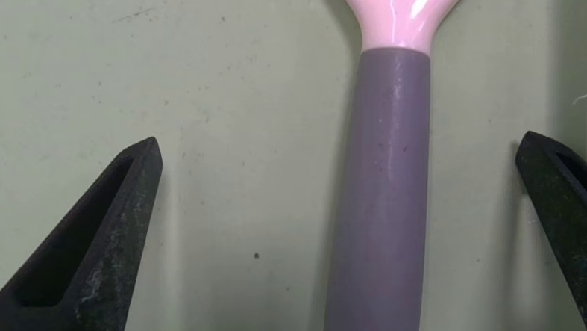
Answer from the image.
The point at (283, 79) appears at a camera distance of 14.3 cm.
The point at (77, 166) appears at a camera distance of 14.8 cm.
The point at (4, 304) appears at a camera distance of 7.4 cm.
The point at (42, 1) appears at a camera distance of 15.5 cm.
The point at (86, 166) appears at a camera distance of 14.7 cm.
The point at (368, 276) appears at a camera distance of 11.5 cm.
